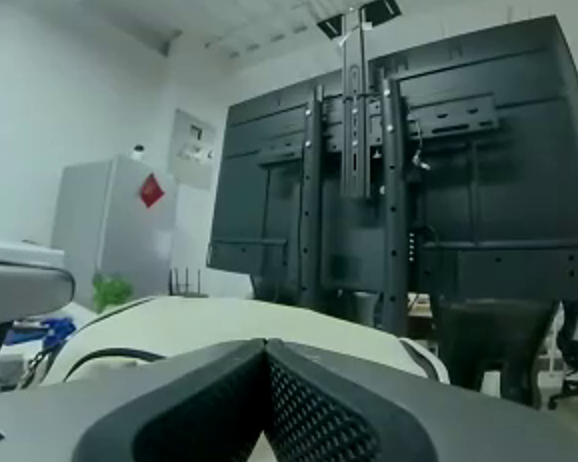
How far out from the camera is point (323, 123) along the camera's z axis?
0.790m

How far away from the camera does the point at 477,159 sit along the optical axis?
63.8 centimetres

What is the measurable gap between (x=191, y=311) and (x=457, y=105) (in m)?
0.673

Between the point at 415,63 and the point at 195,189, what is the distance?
194.5 cm

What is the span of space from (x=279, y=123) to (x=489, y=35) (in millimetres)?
716

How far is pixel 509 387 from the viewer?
107.5 cm

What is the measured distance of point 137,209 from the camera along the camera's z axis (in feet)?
4.970

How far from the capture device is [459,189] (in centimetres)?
65.7

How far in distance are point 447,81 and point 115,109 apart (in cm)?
210.9

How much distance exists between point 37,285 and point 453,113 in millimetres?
753

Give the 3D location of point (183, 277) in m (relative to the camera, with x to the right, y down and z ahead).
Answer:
(-0.797, 0.362, 2.223)

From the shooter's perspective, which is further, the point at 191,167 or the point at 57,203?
the point at 191,167

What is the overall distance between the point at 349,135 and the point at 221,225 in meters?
0.607

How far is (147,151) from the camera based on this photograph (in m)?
2.109

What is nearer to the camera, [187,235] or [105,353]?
[105,353]

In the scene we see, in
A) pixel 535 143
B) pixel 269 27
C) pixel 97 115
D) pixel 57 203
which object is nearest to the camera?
pixel 535 143

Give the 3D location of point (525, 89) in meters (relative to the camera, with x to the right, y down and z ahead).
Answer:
(0.581, -0.322, 0.583)

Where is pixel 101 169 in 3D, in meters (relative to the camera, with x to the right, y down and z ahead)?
(-0.997, -0.308, 1.406)

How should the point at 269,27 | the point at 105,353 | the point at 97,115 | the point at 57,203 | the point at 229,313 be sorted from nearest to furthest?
the point at 105,353 < the point at 229,313 < the point at 57,203 < the point at 97,115 < the point at 269,27

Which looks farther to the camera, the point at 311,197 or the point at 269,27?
the point at 269,27

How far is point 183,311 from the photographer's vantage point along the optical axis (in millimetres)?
314

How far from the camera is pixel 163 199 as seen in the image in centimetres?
168.4

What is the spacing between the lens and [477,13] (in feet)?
5.557
